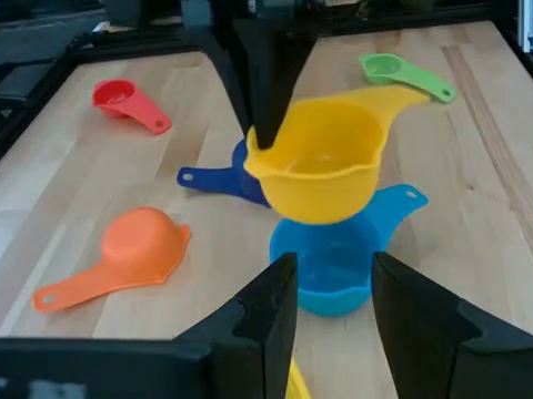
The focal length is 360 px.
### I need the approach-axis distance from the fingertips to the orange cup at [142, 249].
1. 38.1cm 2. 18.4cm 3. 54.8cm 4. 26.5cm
2.

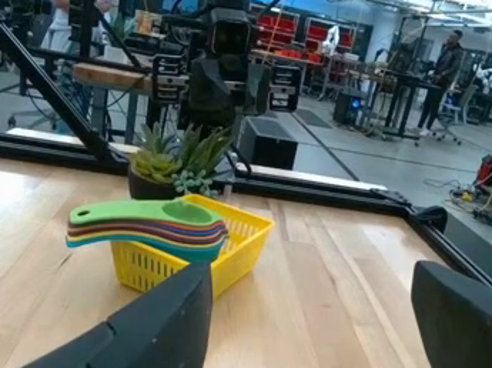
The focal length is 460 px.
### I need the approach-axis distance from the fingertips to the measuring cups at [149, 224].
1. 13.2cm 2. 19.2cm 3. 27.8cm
3.

